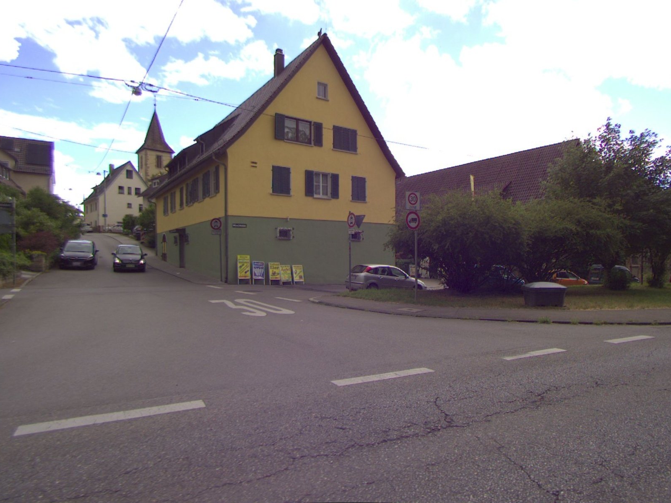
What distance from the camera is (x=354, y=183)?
25.4 m

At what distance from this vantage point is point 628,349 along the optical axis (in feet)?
22.2

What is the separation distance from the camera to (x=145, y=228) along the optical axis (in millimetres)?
45080

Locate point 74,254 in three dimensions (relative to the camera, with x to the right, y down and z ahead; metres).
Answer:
(-15.66, 0.16, 25.50)

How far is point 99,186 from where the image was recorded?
71769mm

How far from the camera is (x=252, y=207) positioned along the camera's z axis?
857 inches

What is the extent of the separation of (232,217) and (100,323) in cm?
1260

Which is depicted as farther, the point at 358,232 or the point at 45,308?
the point at 358,232

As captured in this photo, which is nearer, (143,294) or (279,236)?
(143,294)

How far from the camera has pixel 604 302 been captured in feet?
40.5

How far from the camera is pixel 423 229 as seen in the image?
1456cm

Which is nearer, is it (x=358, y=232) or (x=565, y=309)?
(x=565, y=309)

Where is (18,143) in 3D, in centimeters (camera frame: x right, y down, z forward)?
(-3899, -1278, 5269)

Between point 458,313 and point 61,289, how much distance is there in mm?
14443

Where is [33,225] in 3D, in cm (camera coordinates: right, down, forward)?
(-1860, -155, 2637)

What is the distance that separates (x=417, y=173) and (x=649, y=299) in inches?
1449

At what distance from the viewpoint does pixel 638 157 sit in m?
18.2

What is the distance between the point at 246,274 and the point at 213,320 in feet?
39.1

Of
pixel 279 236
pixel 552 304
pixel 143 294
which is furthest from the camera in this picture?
pixel 279 236

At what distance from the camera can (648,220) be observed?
56.1ft

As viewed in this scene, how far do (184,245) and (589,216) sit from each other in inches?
927

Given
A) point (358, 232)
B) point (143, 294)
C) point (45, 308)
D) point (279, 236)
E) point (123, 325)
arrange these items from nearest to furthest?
point (123, 325)
point (45, 308)
point (143, 294)
point (279, 236)
point (358, 232)

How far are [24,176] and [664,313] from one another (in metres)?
61.9
